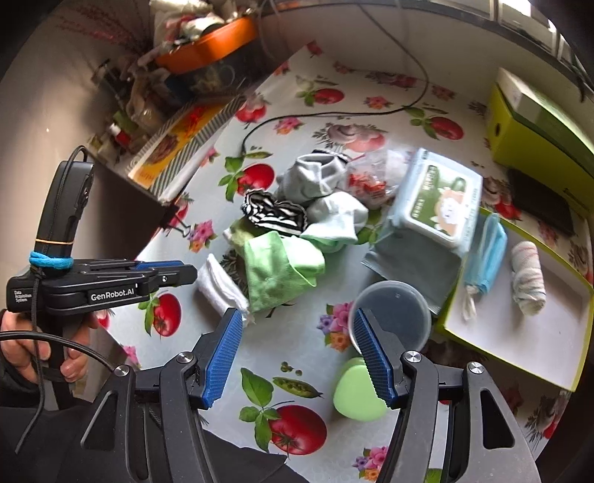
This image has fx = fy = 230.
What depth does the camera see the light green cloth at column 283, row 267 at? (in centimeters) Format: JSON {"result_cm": 22.1}
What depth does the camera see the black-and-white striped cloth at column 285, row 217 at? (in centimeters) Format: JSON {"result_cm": 27.7}
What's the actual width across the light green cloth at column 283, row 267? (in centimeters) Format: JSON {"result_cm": 8.5}
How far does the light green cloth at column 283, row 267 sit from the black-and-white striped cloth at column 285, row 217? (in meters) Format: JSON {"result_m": 0.080}
